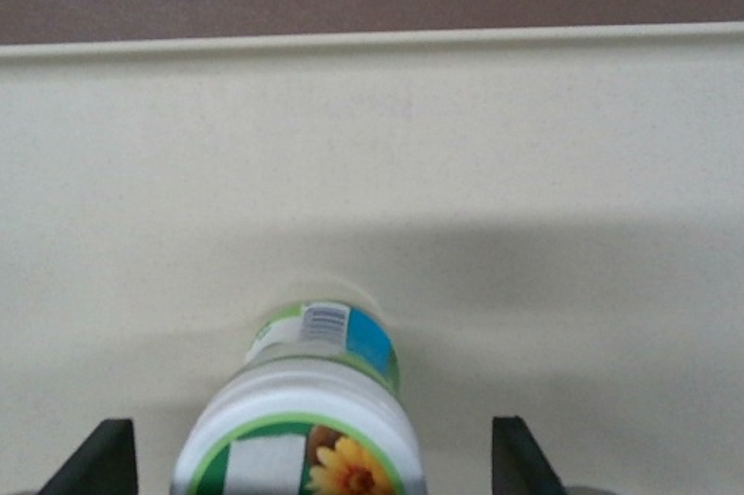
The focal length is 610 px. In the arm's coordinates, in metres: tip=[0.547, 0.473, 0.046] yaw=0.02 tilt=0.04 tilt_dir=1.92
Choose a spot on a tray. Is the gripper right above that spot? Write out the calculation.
Tray: pixel (590, 222)
Where the gripper would land: (316, 422)
Error right in the picture ≈ 0.088 m
Error up in the picture ≈ 0.044 m
Picture right, in the arm's axes = (cos(yaw), sin(yaw)) = (cos(0.02), sin(0.02)) = (1.000, 0.020)
Picture up, in the arm's axes = (-sin(yaw), cos(yaw)) = (-0.020, 1.000)
Move = error right × picture right + error up × picture up = 0.088 × (1.000, 0.020) + 0.044 × (-0.020, 1.000) = (0.087, 0.046) m
Goal = tip + move = (0.547, 0.473) + (0.087, 0.046) = (0.634, 0.519) m
Length of the move = √(0.087² + 0.046²) = 0.098 m
Lined up (within 0.02 m)? 0.098 ≥ 0.02, so no
